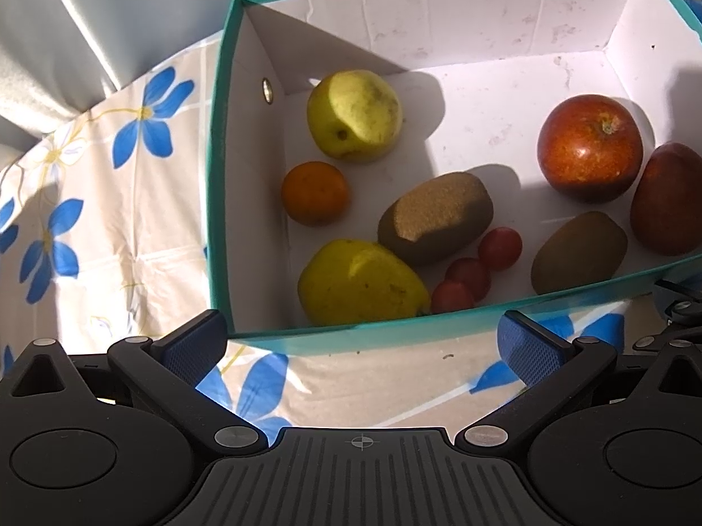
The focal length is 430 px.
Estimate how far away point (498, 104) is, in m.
0.293
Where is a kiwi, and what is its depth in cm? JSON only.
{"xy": [439, 217], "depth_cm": 23.0}
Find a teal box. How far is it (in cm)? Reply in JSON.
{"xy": [483, 38], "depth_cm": 28.7}
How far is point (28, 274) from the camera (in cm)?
30.5
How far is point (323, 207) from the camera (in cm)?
25.2
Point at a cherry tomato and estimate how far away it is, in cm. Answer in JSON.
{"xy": [502, 245], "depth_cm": 23.6}
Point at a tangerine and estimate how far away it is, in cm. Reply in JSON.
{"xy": [313, 189], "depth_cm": 24.9}
